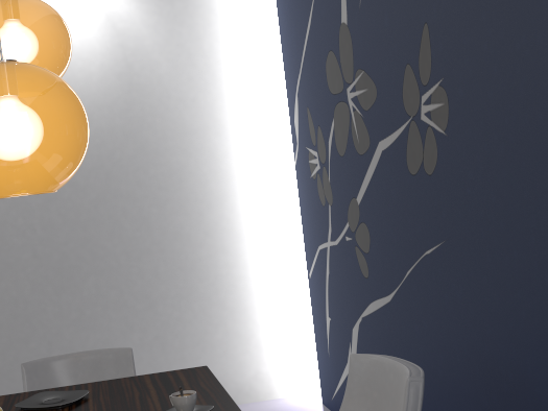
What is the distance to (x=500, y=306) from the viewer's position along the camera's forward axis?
325 centimetres

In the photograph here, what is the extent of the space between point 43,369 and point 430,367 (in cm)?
170

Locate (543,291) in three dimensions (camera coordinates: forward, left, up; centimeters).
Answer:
(294, -83, -27)

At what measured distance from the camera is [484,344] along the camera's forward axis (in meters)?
3.42

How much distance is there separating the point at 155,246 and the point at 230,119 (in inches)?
38.4

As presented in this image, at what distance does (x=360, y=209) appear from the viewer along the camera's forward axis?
15.3 feet

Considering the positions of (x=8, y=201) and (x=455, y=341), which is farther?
(x=8, y=201)

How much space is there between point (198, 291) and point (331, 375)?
1.06 metres

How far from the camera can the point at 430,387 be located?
13.2 ft

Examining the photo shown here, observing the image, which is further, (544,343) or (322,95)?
(322,95)

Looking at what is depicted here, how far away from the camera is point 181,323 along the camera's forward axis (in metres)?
6.06

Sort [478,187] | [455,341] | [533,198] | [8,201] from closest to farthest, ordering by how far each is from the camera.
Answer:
[533,198], [478,187], [455,341], [8,201]

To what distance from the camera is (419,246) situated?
12.9 feet

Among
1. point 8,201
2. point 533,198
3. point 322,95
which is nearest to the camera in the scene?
point 533,198

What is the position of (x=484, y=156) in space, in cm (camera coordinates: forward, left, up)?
(323, -72, 17)

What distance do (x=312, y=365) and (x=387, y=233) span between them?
218 cm

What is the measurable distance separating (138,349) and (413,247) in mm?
2603

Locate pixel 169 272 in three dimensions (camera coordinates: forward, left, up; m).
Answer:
(6.04, 0.69, -0.44)

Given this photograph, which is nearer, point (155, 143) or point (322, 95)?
point (322, 95)

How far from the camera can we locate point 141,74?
599cm

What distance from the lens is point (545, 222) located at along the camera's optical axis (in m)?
2.88

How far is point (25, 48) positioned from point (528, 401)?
1978 mm

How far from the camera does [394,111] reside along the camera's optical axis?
4.04 meters
